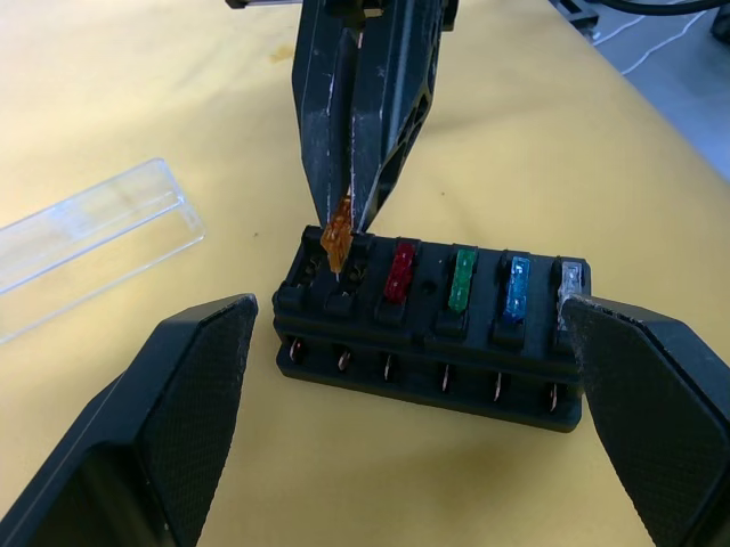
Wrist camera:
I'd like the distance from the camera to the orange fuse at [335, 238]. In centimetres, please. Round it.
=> 12
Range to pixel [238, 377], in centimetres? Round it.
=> 9
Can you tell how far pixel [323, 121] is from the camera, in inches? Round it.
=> 4
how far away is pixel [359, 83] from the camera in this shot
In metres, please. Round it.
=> 0.11
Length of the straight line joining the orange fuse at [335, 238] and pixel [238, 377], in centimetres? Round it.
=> 4
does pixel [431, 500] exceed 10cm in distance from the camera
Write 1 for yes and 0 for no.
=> 1
